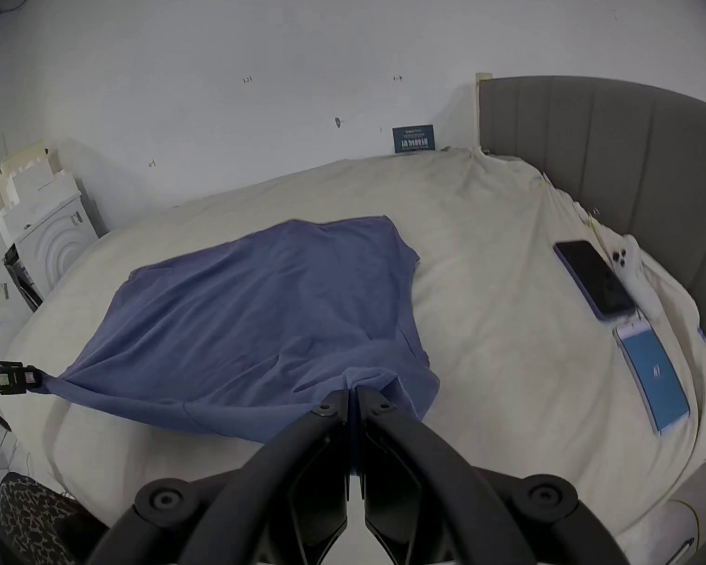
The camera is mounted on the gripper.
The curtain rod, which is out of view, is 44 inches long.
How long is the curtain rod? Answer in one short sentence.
The curtain rod is 44 inches long.
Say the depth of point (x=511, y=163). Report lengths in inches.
Roughly 23.6 inches
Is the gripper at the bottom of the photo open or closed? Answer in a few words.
Closed, or nearly so
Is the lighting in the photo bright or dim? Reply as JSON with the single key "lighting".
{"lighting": "dim"}
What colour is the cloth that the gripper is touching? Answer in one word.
Blue
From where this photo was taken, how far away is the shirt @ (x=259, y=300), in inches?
Roughly 13.8 inches
